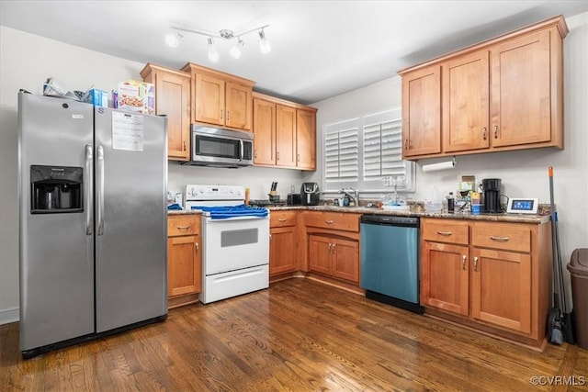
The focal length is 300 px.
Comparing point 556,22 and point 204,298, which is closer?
point 556,22

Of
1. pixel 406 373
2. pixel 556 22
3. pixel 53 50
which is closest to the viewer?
pixel 406 373

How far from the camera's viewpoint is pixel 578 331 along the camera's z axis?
81.9 inches

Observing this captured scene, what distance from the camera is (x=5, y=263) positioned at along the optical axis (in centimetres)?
260

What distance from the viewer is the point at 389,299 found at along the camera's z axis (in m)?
2.92

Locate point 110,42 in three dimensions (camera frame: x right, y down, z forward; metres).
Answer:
(-1.73, -1.45, 2.81)

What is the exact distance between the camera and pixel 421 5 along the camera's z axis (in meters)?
2.24

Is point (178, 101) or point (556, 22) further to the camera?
point (178, 101)

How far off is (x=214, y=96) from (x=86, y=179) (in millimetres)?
1712

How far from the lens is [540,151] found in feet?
8.27

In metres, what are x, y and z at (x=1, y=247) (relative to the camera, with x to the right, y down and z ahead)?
(-2.52, 0.44, 2.57)

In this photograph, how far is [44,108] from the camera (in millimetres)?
2043

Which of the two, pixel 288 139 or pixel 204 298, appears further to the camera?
pixel 288 139

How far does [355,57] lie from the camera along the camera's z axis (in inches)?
123

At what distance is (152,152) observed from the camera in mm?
2496

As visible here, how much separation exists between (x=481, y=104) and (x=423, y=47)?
815mm

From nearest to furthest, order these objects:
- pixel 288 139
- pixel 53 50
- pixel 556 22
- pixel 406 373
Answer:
pixel 406 373
pixel 556 22
pixel 53 50
pixel 288 139

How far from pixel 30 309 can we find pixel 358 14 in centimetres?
320

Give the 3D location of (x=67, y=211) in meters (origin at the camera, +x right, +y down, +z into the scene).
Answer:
(-1.61, 0.11, 2.12)

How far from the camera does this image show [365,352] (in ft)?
6.68

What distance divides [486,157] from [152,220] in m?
3.09

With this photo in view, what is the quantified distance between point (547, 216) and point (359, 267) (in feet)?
5.41

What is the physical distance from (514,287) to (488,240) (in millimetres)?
358
